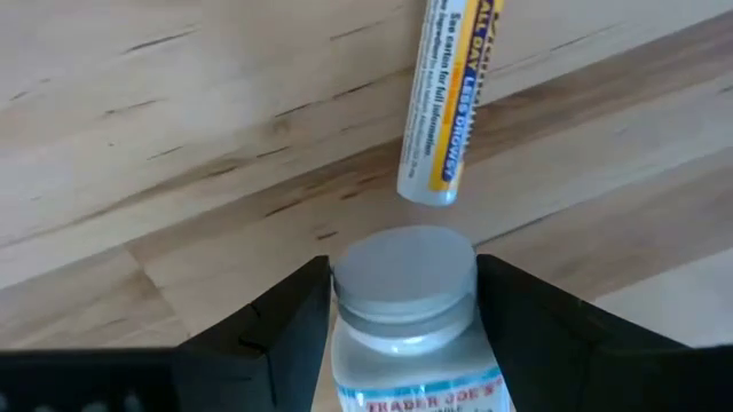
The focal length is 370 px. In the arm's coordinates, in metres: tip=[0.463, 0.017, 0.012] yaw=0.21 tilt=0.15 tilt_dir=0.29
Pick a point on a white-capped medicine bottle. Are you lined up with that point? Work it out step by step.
White-capped medicine bottle: at (403, 280)
Going straight down, the gripper lands at: (409, 269)
Error right in the image ≈ -0.006 m
Error up in the image ≈ 0.004 m
Image right, in the arm's axes = (cos(yaw), sin(yaw)) = (cos(0.21), sin(0.21)) = (0.978, 0.208)
Image up, in the arm's axes = (-sin(yaw), cos(yaw)) = (-0.208, 0.978)
Move = error right · image right + error up · image up = -0.006 · (0.978, 0.208) + 0.004 · (-0.208, 0.978) = (-0.007, 0.003) m
Target = tip + move = (0.463, 0.017) + (-0.007, 0.003) = (0.456, 0.020) m
Length of the move = √((-0.007)² + 0.003²) = 0.008 m
Lined up (within 0.02 m)? 0.008 < 0.02, so yes
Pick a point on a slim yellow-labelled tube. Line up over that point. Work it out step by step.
Slim yellow-labelled tube: at (446, 103)
Going straight down, the gripper lands at: (409, 269)
Error right in the image ≈ 0.006 m
Error up in the image ≈ 0.047 m
Image right, in the arm's axes = (cos(yaw), sin(yaw)) = (cos(0.21), sin(0.21)) = (0.978, 0.208)
Image up, in the arm's axes = (-sin(yaw), cos(yaw)) = (-0.208, 0.978)
Move = error right · image right + error up · image up = 0.006 · (0.978, 0.208) + 0.047 · (-0.208, 0.978) = (-0.004, 0.047) m
Target = tip + move = (0.463, 0.017) + (-0.004, 0.047) = (0.459, 0.064) m
Length of the move = √((-0.004)² + 0.047²) = 0.047 m
Lined up before moving (within 0.02 m)? 0.047 ≥ 0.02, so no
